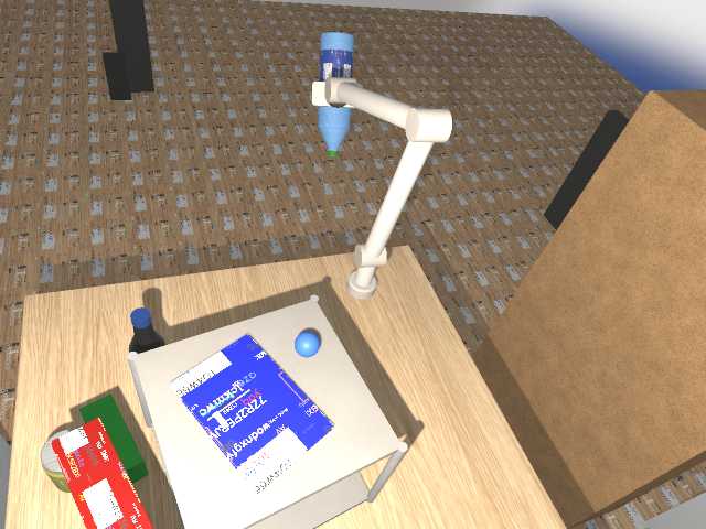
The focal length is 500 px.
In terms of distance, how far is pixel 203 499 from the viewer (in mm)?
635

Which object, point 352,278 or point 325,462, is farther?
point 352,278

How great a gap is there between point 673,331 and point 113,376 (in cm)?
136.0

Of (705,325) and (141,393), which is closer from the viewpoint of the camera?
(141,393)

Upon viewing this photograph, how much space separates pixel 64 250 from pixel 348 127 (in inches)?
64.60

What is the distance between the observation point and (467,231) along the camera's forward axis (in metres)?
2.889

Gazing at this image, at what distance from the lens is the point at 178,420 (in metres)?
0.698

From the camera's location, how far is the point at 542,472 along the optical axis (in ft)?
6.167

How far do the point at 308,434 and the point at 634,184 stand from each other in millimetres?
1156

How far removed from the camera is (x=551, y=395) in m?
1.778

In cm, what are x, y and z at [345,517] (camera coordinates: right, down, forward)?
(-1.3, 44.7, 87.4)

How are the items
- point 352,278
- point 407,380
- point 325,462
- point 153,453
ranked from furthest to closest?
point 352,278 > point 407,380 > point 153,453 > point 325,462

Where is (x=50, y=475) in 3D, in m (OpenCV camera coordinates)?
(-0.469, 0.327, 0.767)

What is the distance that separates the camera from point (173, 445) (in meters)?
0.674

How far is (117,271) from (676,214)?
2.145 meters

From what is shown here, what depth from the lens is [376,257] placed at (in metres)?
1.121

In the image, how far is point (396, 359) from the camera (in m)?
1.116
